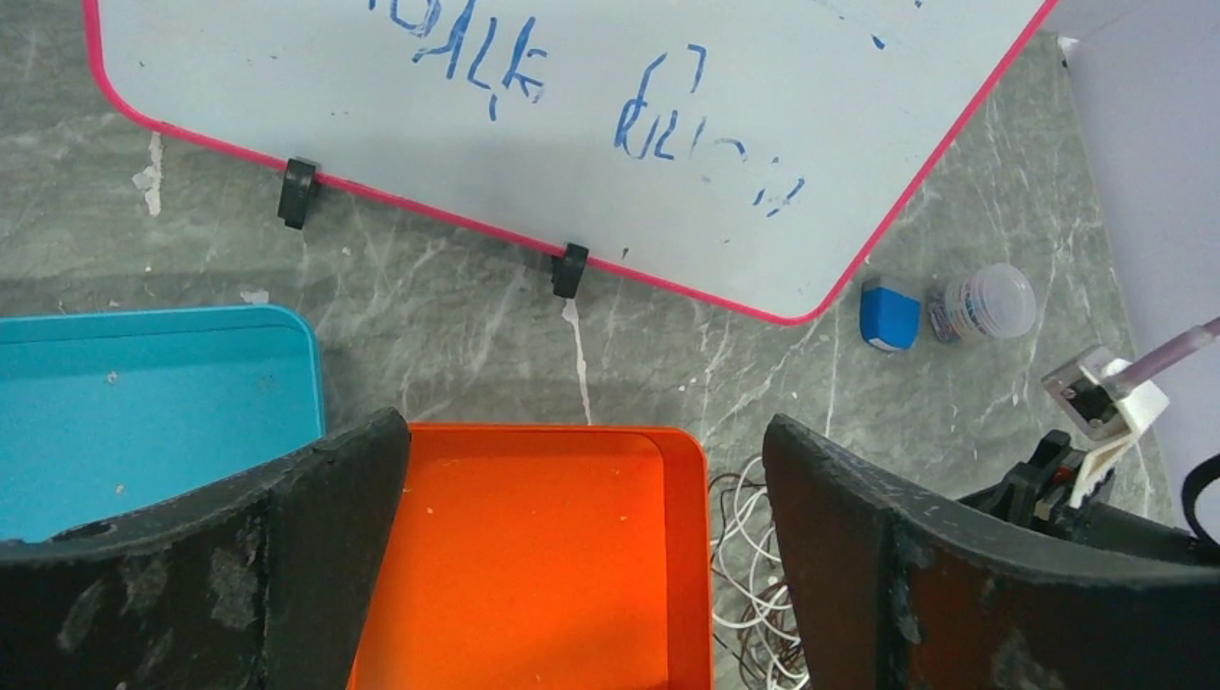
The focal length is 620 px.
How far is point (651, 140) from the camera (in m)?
0.329
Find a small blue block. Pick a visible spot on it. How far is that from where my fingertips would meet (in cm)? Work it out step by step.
Where the fingertips would meet: pixel (582, 422), depth ≈ 14.9 cm
Small blue block: pixel (891, 312), depth ≈ 47.6 cm
Ahead = object depth - fingertip depth = 47.6 - 14.9 = 32.7 cm
Right of the fingertips ≈ 22.4 cm
Down from the fingertips ≈ -4.5 cm
Total distance = sqrt(ahead^2 + right^2 + down^2) = sqrt(32.7^2 + 22.4^2 + (-4.5)^2) = 39.9 cm
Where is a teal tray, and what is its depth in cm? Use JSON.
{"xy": [158, 398], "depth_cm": 30.5}
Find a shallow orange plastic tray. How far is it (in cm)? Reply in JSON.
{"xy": [544, 592], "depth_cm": 36.0}
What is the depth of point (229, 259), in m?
0.329
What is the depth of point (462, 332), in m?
0.370
